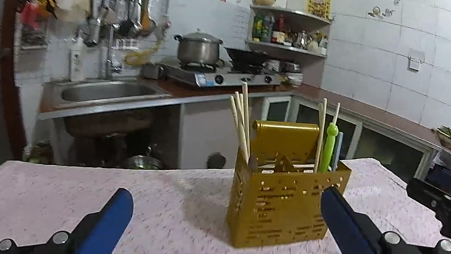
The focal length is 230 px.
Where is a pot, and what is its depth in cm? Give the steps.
Location: (198, 48)
Edges: (177, 48), (219, 52)
Size in pixels = √((219 - 177)² + (52 - 48)²) = 42 px
Real size ≈ 23.2 cm
Depth = focal length × real size / size in pixels = 230 × 23.2 / 42 = 127.0 cm
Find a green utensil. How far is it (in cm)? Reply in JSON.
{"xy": [329, 145], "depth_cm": 32.3}
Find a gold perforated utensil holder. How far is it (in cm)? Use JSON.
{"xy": [281, 204], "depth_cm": 27.1}
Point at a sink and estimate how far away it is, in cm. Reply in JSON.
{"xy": [107, 93], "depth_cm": 104.1}
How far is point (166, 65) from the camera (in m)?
1.274
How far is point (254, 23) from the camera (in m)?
1.851
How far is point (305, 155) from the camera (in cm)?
34.0
